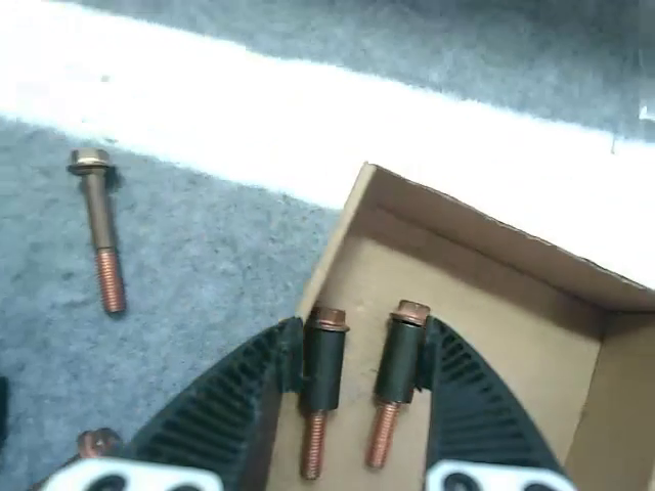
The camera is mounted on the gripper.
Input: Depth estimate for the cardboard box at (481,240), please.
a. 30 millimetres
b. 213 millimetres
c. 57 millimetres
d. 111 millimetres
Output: b. 213 millimetres
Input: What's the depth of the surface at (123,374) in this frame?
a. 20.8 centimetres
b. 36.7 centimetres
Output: a. 20.8 centimetres
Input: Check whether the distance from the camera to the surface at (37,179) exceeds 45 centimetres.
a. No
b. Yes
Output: a. No
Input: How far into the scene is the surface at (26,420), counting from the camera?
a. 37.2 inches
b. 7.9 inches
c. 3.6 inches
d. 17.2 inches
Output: b. 7.9 inches
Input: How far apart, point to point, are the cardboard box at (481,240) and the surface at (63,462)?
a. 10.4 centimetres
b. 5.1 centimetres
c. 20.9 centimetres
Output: c. 20.9 centimetres
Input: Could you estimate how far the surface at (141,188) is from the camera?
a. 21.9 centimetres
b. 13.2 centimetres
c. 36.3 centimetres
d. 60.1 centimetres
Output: a. 21.9 centimetres
